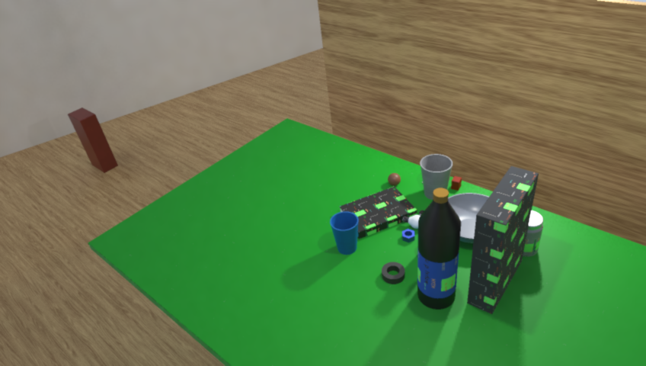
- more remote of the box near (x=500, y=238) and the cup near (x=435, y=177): the cup
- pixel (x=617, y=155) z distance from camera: 139.6 centimetres
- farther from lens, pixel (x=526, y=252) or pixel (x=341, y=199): pixel (x=341, y=199)
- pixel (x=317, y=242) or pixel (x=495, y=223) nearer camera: pixel (x=495, y=223)
